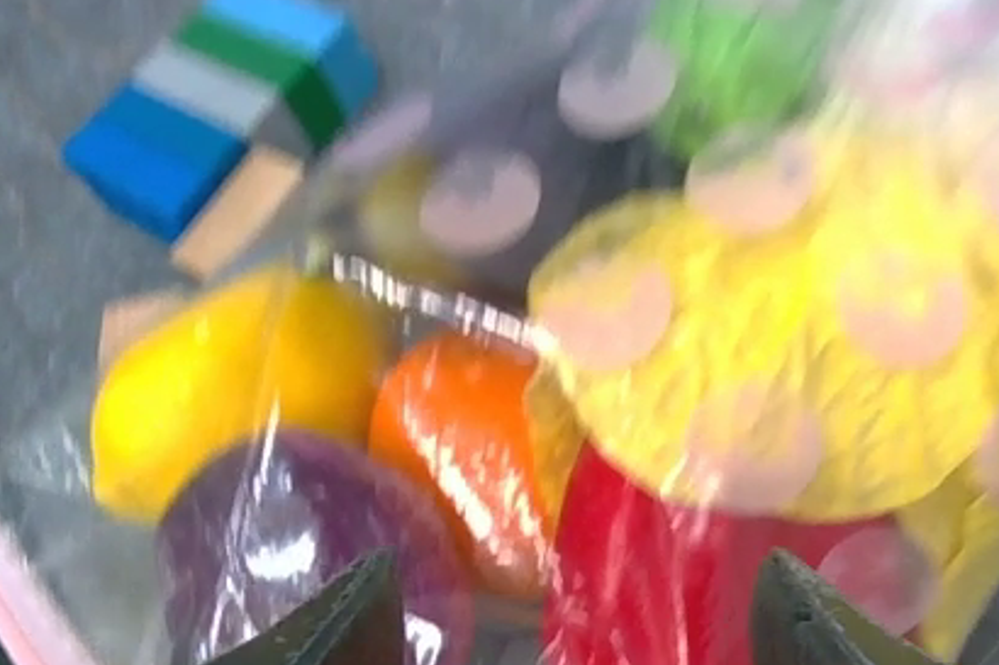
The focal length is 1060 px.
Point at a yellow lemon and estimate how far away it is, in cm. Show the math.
Position in the image: (271, 351)
Edges: (91, 437), (388, 326)
Span in pixels = sqrt((388 - 91)^2 + (437 - 326)^2) = 317 px
Real span: about 8.0 cm
Depth = focal length * real span / span in pixels = 1060 * 8.0 / 317 = 26.8 cm
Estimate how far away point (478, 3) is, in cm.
40.9
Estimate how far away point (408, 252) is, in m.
0.228
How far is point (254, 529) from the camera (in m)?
0.224
